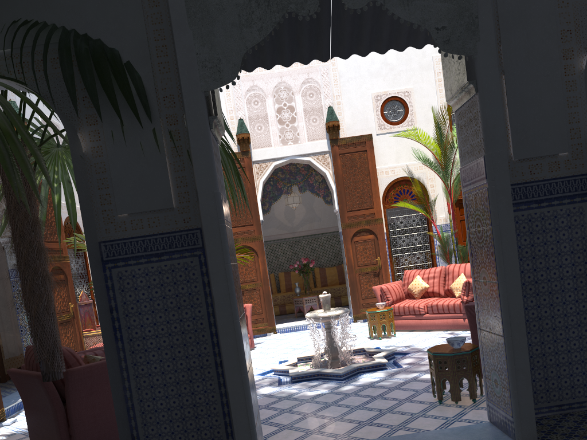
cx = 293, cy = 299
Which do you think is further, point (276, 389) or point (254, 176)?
point (254, 176)

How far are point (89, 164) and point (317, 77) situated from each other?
523 centimetres

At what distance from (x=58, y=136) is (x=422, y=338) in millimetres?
4952

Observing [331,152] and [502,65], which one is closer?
[502,65]

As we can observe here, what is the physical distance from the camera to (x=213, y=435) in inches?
93.1

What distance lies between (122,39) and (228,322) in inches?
53.0

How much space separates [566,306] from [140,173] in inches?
81.2

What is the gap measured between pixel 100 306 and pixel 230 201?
4747 millimetres

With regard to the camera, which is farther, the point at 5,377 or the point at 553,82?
the point at 5,377

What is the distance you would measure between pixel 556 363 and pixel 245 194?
177 cm

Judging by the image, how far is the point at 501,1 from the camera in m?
2.24

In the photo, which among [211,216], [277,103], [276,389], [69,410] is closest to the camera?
[211,216]

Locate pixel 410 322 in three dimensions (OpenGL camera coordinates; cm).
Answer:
(133, -26, -574)

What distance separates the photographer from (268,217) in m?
9.16

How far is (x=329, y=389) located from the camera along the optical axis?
373 centimetres

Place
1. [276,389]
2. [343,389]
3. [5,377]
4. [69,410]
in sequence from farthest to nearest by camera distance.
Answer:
[5,377]
[276,389]
[343,389]
[69,410]

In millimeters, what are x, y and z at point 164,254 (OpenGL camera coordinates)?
(-589, 207, -2298)

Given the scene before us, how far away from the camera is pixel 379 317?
548 centimetres

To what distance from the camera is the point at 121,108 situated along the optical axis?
7.35 feet

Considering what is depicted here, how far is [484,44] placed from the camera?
6.51ft

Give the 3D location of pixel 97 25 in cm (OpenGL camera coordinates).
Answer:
(-86, 121, -221)

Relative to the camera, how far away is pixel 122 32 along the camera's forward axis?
2215mm

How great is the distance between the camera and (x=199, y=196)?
2002mm
